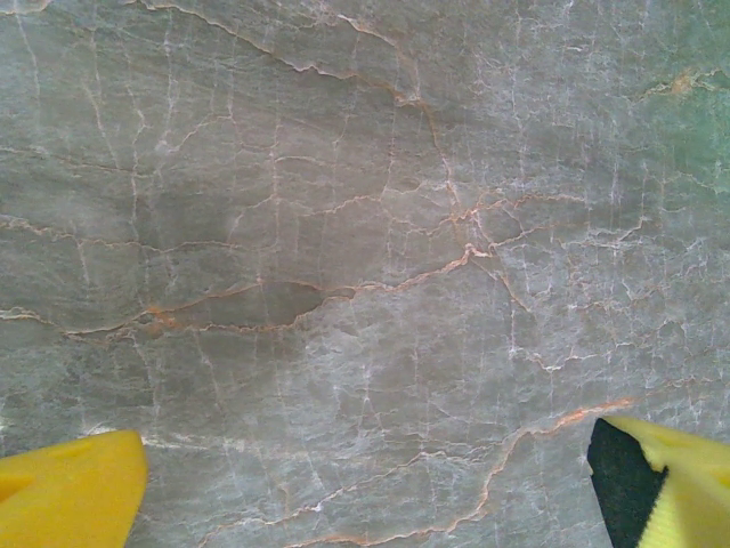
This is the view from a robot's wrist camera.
### How far back from the lens is point (180, 332)? Write numbers in words.
one hundred fifty-three millimetres

### How far away does point (673, 303) sit from the point where this was shot? Write numbers in words.
two hundred forty-four millimetres

### Is point (261, 335) out past 100 millimetres from the camera? True or false?
true

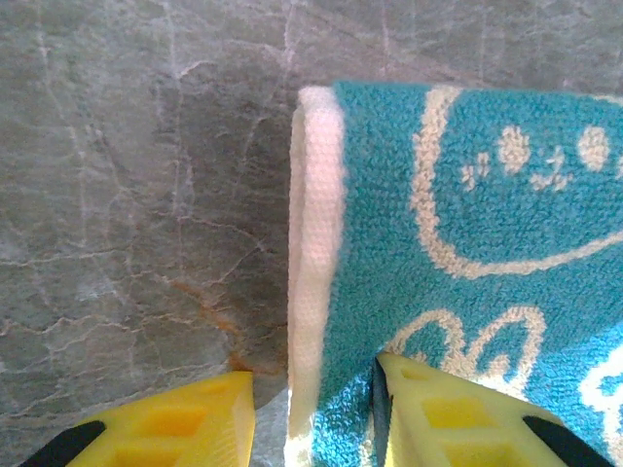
### How far back from the lens is point (504, 124)? Write numbers in words.
seventy-five millimetres

### How far away does point (296, 284) sit from the point where this was shot? Write numbers in words.
seventy-nine millimetres

### Is point (609, 144) out past 50 millimetres from the camera? True or false?
true

